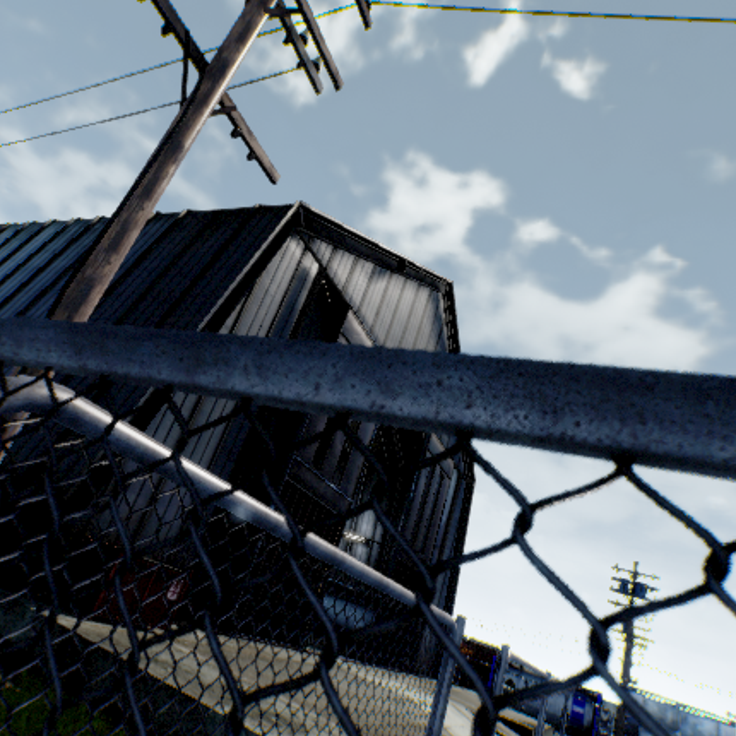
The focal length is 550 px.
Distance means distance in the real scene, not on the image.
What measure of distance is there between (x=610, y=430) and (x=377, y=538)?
36116mm

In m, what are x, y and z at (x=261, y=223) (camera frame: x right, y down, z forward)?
(-2.98, -4.03, 15.00)

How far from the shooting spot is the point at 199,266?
14.4 m

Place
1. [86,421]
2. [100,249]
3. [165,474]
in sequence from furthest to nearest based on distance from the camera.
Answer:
1. [100,249]
2. [165,474]
3. [86,421]

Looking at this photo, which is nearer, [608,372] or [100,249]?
[608,372]

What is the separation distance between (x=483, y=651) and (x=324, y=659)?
5507 centimetres

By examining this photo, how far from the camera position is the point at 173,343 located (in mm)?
556

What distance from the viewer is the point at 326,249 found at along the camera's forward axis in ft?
56.3

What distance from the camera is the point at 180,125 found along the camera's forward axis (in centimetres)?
424

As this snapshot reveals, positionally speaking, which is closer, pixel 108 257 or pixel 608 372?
pixel 608 372

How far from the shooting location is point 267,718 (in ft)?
23.1

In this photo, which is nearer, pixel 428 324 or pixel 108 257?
pixel 108 257

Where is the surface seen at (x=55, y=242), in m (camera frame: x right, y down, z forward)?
(-11.10, -4.49, 18.80)

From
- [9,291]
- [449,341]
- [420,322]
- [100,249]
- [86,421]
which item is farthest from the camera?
[449,341]

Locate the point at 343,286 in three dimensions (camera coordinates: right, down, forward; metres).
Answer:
(-0.86, -2.74, 18.31)

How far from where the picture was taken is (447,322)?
27310mm

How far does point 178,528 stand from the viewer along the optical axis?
12.7m

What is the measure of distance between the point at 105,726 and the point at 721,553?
7755 millimetres

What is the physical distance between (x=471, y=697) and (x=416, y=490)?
1048 cm

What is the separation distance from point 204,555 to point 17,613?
10.1m

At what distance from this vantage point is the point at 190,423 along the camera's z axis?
501 inches

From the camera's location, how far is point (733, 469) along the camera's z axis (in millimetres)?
344

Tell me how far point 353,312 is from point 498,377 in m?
18.4
